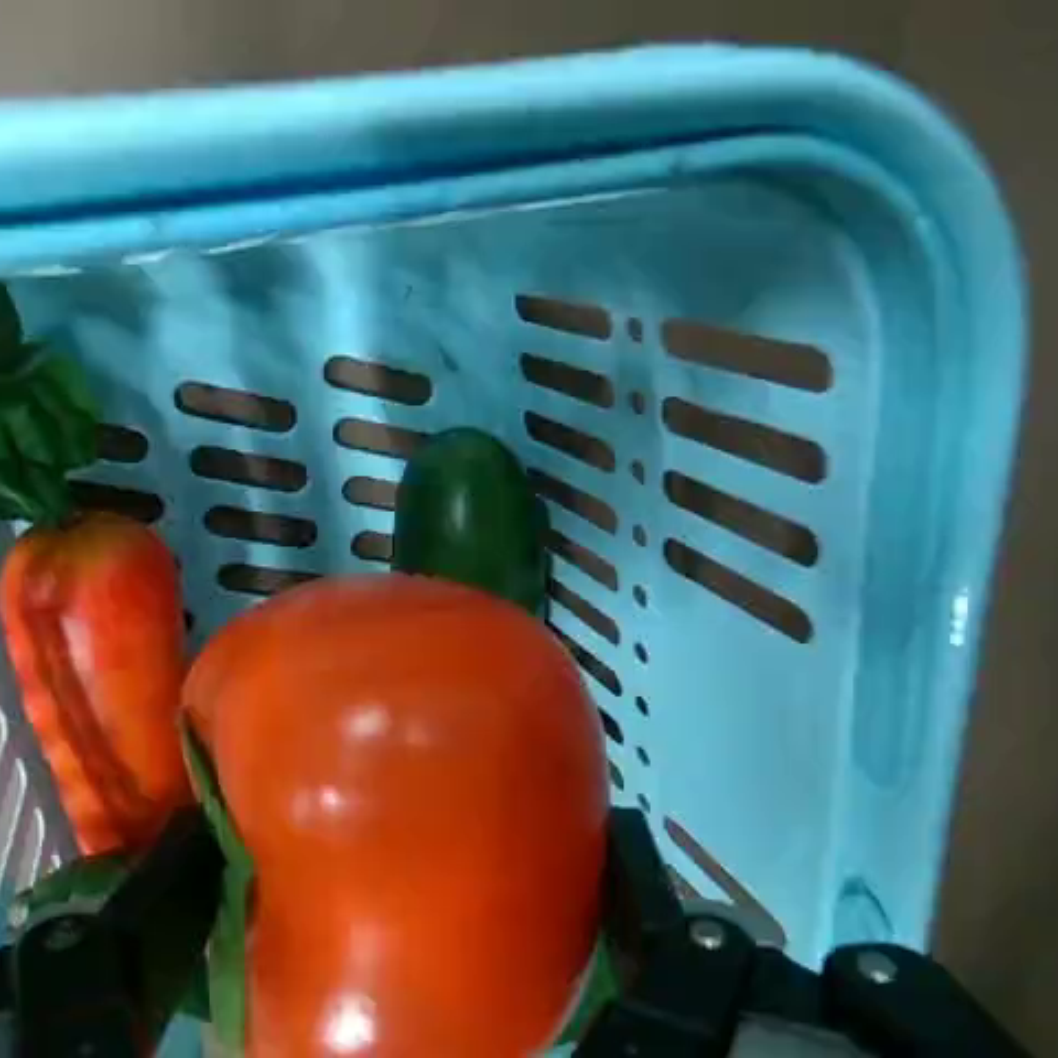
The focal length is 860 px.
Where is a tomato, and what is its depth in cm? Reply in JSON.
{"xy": [395, 796], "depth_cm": 11.3}
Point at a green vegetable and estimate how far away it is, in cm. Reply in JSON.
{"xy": [472, 514], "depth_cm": 23.2}
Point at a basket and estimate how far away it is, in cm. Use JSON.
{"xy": [810, 441], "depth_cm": 15.0}
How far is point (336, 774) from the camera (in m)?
0.11
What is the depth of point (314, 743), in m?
0.11
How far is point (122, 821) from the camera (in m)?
0.22
